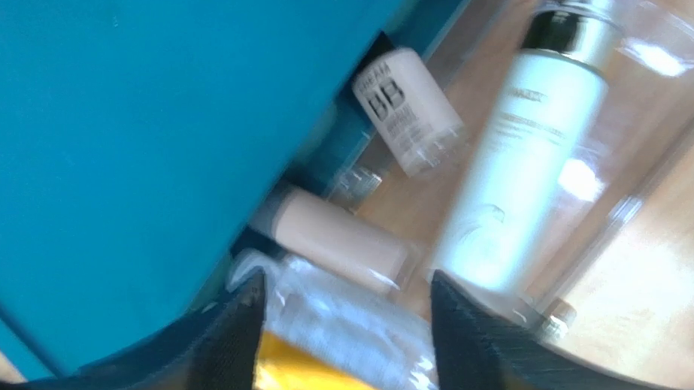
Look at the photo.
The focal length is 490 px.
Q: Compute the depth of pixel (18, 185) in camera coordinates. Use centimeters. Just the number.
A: 24.0
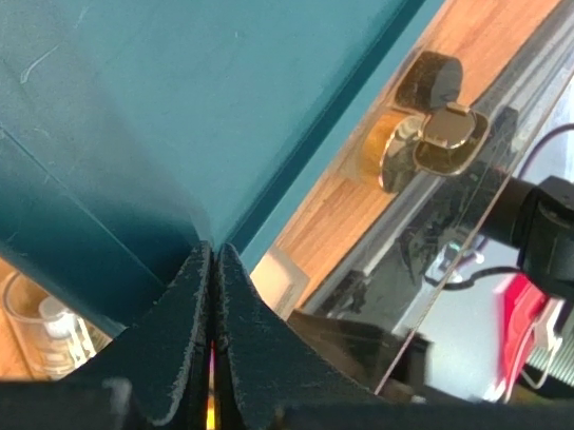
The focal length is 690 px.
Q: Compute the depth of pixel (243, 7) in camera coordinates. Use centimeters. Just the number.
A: 13.6
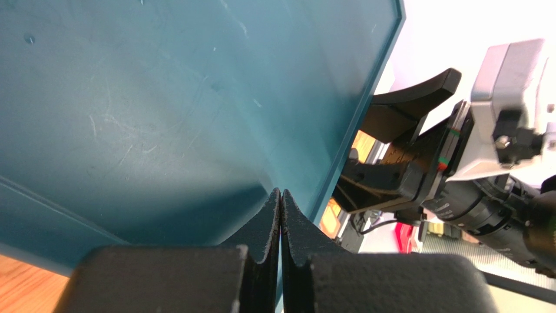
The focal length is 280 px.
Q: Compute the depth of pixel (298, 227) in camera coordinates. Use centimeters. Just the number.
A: 9.4
